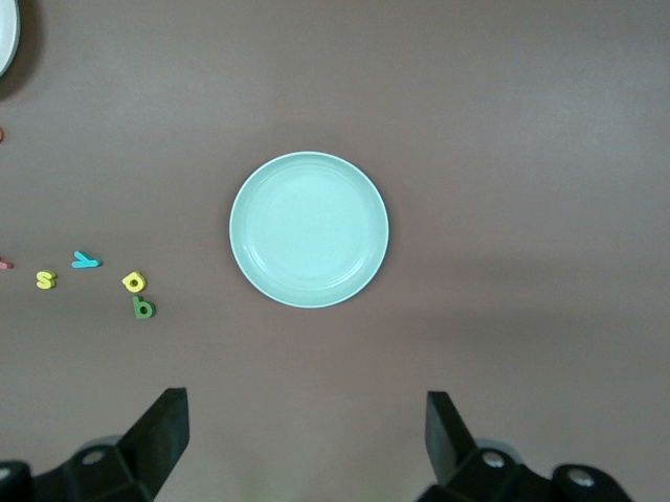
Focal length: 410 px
Length of the straight line joining the green plate located at (310, 231) and the spot at pixel (426, 175) (cm)? A rough figure will do.
Somewhere around 16 cm.
what is distance between the spot at pixel (437, 175) and the spot at pixel (534, 299)
Report lengths in cm. A rough figure will do.
That's roughly 22 cm.
Let me know the depth of the green plate located at (310, 231). Report lengths in cm. A rough figure will do.
Approximately 52 cm.
Compute the norm of the vector from the spot at pixel (321, 38) to the spot at pixel (393, 163). Report lengths in cm. A rough figure will do.
Somewhere around 17 cm.
Estimate depth: the spot at pixel (379, 339). Report lengths in cm. A rough figure will do.
Close to 56 cm.
Please give distance of the spot at pixel (306, 242) from the spot at pixel (379, 339). Report lengths in cm. A rough figure will do.
Roughly 17 cm.
